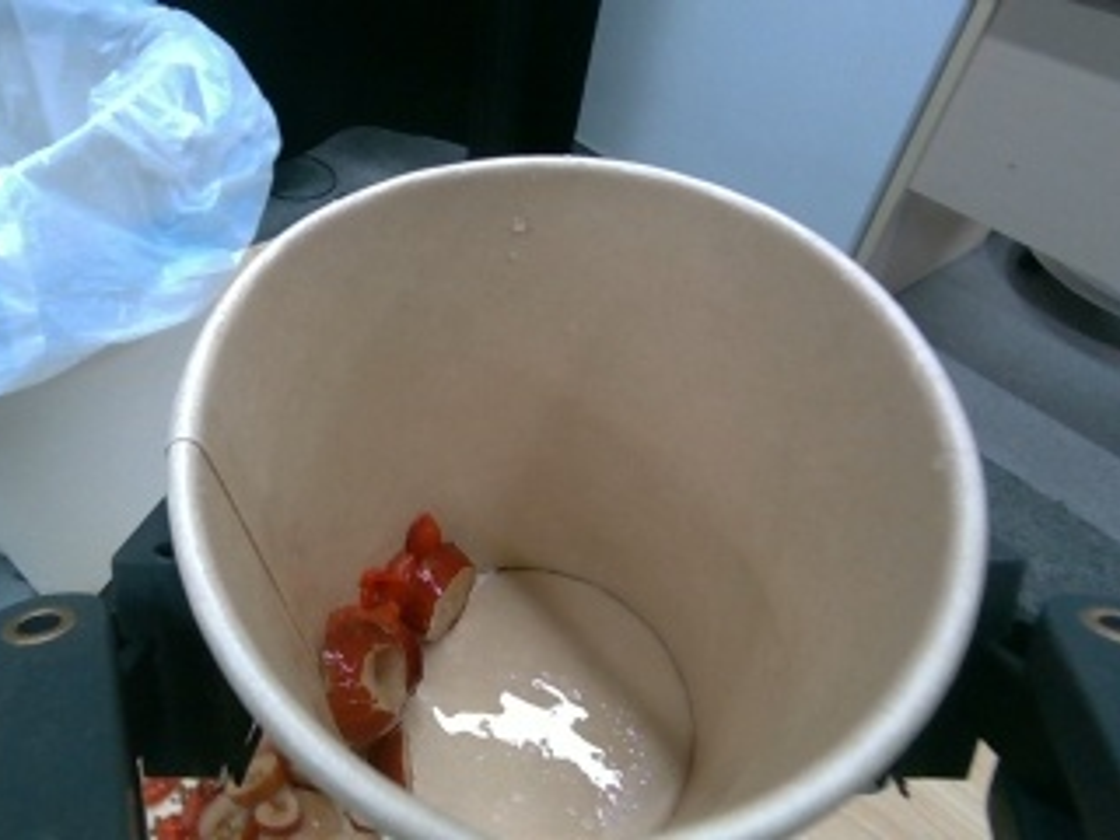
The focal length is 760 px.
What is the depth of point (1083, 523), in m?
1.212
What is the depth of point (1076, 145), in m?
1.098
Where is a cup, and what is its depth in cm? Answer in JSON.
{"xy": [582, 488], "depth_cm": 14.3}
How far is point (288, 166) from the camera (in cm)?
171.0
